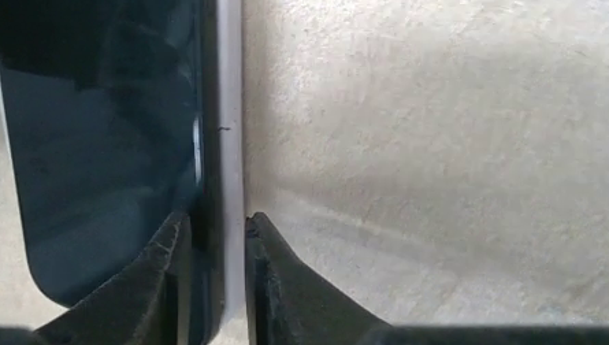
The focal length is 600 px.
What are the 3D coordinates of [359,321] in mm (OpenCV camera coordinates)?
(7, 20, 84)

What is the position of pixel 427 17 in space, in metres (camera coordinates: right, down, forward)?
(0.027, -0.035, 0.136)

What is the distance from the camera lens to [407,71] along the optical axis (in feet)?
0.468

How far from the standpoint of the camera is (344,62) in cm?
14.6

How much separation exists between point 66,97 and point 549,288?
0.437 feet

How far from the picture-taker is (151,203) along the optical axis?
0.521ft

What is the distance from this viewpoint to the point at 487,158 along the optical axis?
0.145 meters

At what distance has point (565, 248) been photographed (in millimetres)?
149

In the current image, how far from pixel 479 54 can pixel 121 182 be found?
0.097 m

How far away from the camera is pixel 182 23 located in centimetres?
13.8

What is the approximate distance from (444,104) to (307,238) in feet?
0.176

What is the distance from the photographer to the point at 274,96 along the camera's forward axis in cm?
15.5

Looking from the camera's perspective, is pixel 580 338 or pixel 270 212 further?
pixel 270 212

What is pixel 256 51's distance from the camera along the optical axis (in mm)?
151

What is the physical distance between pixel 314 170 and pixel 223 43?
1.63 inches

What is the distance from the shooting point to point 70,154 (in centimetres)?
16.2

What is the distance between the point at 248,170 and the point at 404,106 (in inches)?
1.84

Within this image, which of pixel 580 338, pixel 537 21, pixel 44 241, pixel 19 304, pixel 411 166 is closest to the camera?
pixel 580 338

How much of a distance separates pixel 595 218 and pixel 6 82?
0.512 ft

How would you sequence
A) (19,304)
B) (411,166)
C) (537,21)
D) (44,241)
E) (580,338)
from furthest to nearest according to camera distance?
(19,304) → (44,241) → (411,166) → (537,21) → (580,338)

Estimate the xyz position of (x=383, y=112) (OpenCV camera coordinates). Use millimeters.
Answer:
(19, -15, 148)

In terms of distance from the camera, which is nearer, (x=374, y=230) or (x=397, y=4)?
(x=397, y=4)

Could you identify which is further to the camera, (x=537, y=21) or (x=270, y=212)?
(x=270, y=212)
